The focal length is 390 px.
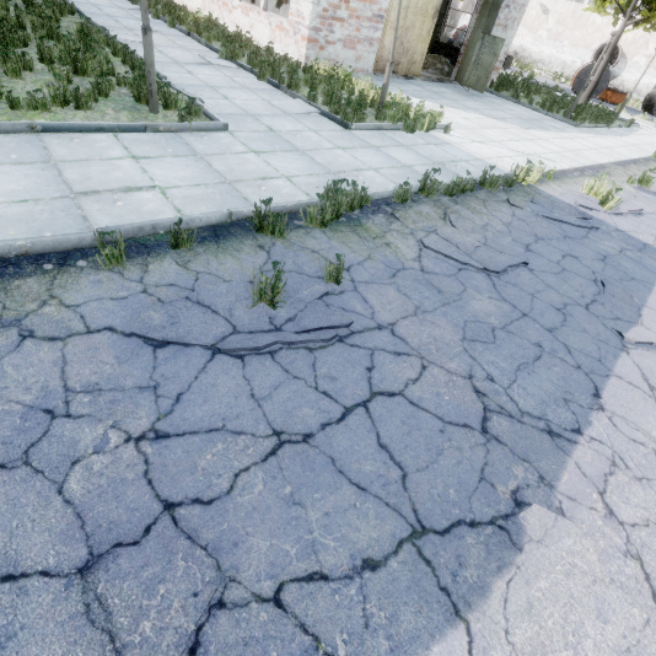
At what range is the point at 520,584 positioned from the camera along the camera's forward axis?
2.50 metres

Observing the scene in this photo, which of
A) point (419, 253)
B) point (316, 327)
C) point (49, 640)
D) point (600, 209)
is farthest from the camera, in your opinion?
point (600, 209)

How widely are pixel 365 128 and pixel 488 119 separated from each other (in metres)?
6.76

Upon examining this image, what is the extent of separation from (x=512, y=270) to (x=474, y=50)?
1615cm

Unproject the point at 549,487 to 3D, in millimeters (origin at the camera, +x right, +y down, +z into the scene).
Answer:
(1699, 1209, 3062)

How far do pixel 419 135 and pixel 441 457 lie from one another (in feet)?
30.2

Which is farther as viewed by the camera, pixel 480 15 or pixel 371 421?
pixel 480 15

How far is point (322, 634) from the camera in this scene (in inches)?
83.9

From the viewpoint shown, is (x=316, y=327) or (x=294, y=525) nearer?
(x=294, y=525)

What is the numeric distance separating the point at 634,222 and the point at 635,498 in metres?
7.47

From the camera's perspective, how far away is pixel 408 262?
5097 millimetres

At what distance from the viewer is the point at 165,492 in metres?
2.47

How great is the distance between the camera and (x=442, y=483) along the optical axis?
114 inches

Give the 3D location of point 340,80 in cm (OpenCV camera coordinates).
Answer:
(44, -832, 1277)

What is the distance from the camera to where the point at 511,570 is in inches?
100

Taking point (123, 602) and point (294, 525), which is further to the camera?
point (294, 525)

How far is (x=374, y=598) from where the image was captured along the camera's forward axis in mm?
2293

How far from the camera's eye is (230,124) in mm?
7581

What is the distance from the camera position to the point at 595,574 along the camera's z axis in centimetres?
259

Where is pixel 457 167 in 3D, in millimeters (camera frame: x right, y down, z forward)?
(2885, -3583, 8557)

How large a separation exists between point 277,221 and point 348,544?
358 centimetres

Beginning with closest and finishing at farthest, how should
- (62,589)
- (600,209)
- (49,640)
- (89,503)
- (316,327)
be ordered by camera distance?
(49,640), (62,589), (89,503), (316,327), (600,209)

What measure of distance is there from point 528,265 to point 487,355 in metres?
2.46
